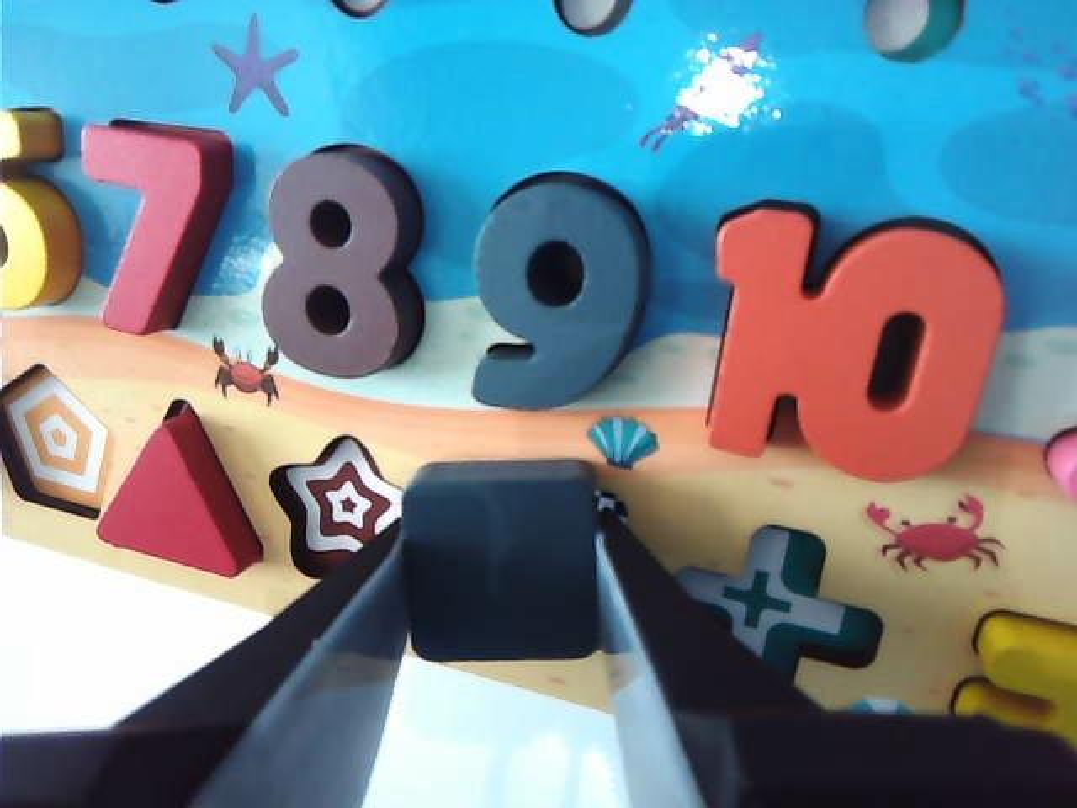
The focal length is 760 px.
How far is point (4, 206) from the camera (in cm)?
14.6
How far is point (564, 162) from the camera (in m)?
0.122
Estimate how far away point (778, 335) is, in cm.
11.3
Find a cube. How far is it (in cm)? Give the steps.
Location: (502, 561)
Endpoints: (498, 462), (502, 661)
Apparent size = √((502 − 498)² + (661 − 462)²) = 199 px
True size ≈ 3.4 cm
Distance from the camera = focal length × true size / apparent size = 760 × 3.4 / 199 = 13.0 cm
